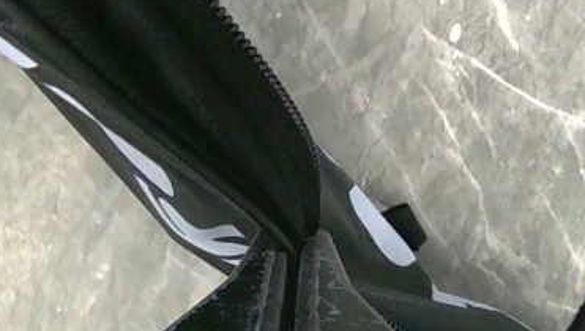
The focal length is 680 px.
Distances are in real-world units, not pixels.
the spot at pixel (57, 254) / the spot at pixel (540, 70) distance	231 mm
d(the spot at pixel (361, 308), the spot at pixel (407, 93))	218 mm
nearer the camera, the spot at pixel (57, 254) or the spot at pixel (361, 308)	The spot at pixel (361, 308)
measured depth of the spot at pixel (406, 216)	307 mm
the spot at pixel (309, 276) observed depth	110 mm
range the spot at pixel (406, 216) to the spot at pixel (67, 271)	146 mm
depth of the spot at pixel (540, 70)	318 mm
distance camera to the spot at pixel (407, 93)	304 mm
